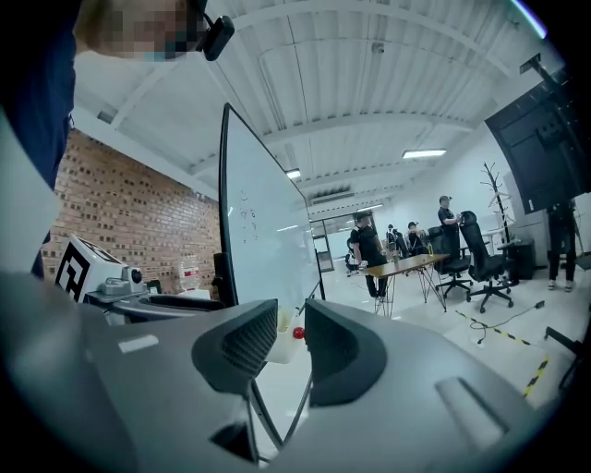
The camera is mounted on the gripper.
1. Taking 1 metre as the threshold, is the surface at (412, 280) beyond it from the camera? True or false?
true
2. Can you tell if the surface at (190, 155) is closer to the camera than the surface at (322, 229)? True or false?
true
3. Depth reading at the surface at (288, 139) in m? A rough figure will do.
1.5
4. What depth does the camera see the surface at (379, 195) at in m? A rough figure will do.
3.4
